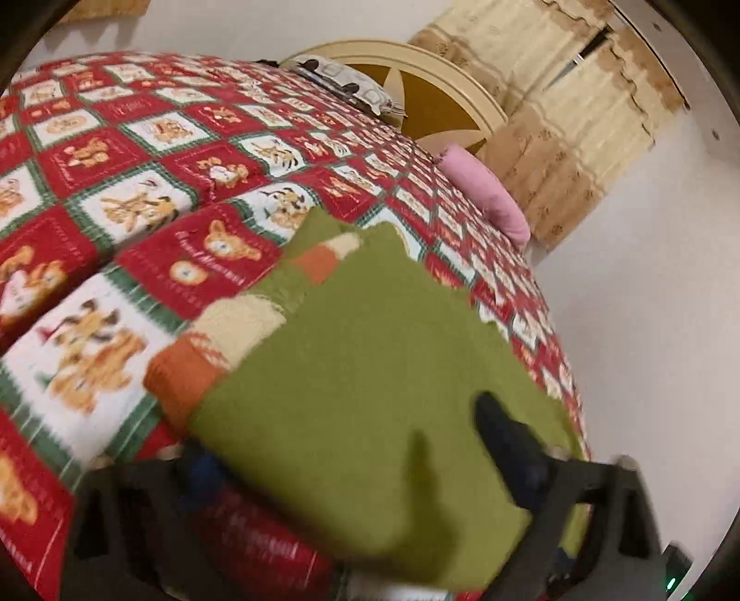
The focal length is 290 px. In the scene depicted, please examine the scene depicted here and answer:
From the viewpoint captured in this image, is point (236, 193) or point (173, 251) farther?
point (236, 193)

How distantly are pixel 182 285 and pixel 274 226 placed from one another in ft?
0.316

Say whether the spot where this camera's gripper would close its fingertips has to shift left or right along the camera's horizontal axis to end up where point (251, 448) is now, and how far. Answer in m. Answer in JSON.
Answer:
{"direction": "left", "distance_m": 0.036}

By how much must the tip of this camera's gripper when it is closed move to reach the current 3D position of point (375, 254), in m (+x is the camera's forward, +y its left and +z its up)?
(0.097, -0.011, 0.086)

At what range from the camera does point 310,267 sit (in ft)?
0.555

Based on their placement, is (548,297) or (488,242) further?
(548,297)

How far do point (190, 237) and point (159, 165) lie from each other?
0.336 ft

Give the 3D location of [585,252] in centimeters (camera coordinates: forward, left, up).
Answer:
(149.4, -155.3, 45.9)

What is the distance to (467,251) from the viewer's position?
51.5 centimetres

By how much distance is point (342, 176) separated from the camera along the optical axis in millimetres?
352

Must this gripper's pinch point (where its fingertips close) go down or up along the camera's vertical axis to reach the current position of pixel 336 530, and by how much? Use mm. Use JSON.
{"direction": "down", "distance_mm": 42}

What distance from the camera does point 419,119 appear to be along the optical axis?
130.1cm

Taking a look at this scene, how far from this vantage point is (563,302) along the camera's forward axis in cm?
174.0

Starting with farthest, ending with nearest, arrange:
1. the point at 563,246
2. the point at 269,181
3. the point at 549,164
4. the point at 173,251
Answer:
the point at 563,246 → the point at 549,164 → the point at 269,181 → the point at 173,251

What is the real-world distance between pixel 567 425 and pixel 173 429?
411 millimetres

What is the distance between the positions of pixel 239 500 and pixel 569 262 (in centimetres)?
216.3

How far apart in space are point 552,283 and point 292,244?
6.795 ft

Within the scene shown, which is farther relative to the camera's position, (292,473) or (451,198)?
(451,198)

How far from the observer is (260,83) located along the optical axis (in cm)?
54.0

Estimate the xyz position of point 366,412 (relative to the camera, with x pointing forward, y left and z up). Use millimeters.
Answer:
(120, -2, -41)

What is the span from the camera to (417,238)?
0.367 meters

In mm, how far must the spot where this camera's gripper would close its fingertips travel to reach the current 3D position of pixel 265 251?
115

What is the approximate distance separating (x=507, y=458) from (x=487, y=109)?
1.751 meters

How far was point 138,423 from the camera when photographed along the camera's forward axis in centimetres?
8.0

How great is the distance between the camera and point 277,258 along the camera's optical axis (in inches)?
7.24

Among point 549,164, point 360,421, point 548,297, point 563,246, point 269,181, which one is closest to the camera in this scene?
point 360,421

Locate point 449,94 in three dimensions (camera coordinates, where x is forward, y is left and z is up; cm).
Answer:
(116.6, -48.6, 124.7)
